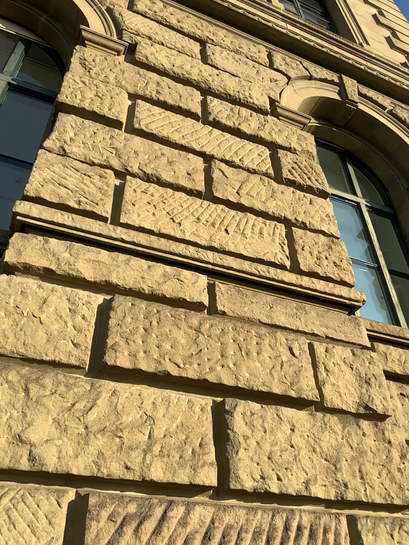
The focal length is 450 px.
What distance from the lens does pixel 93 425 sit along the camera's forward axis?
6.51 ft

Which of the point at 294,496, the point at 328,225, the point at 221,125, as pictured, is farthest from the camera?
the point at 221,125

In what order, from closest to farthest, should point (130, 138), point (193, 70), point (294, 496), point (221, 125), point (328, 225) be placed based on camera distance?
point (294, 496)
point (130, 138)
point (328, 225)
point (221, 125)
point (193, 70)

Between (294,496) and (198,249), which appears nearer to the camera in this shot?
(294,496)

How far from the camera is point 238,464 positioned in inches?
84.4

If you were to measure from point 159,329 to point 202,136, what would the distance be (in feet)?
6.61

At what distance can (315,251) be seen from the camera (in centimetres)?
343

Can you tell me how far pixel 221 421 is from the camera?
7.40 ft

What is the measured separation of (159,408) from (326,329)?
53.0 inches

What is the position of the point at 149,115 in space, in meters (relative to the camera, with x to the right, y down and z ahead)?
(-0.44, -1.24, 3.69)

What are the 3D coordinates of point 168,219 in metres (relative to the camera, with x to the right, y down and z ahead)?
(-0.24, -0.32, 3.05)

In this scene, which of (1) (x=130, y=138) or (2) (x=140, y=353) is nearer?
(2) (x=140, y=353)

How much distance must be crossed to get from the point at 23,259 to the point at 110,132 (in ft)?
4.57

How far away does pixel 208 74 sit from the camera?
14.9 ft

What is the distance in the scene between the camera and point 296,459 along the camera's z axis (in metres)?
2.29

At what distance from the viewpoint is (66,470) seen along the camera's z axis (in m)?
1.86

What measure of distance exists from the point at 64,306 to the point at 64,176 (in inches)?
37.0

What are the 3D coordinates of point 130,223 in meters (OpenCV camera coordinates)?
(-0.47, -0.28, 2.89)

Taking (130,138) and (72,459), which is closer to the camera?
(72,459)

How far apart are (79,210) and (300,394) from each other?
5.58 feet

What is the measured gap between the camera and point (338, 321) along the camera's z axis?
315cm

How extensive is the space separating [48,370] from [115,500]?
2.09 feet

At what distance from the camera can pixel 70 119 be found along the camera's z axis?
10.8ft
